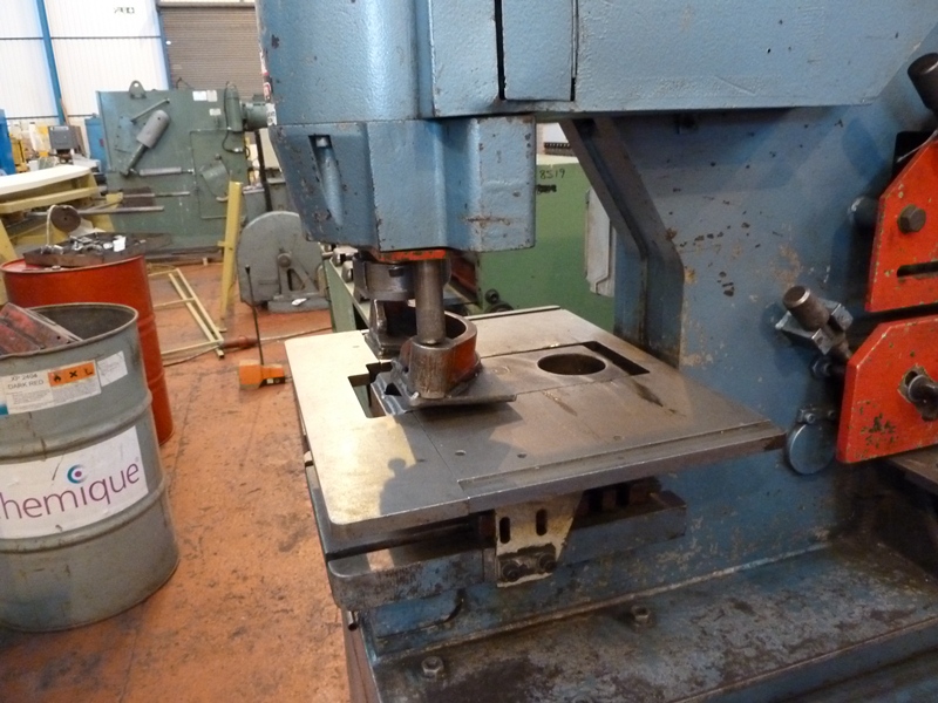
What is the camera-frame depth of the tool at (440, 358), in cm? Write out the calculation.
Opposite edges: (405, 383), (477, 330)
Real size across the line of sight ≈ 15.4 cm
Size in the image = sqrt((477 - 405)^2 + (383 - 330)^2) = 89 px
Focal length ≈ 680 px
Distance = focal length * real size / size in the image = 680 * 15.4 / 89 = 117.7 cm
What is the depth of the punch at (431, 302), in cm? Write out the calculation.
Opposite edges: (429, 259), (430, 345)
Real size across the line of sight ≈ 13.5 cm
Size in the image = sqrt((430 - 429)^2 + (345 - 259)^2) = 86 px
Distance = focal length * real size / size in the image = 680 * 13.5 / 86 = 106.7 cm
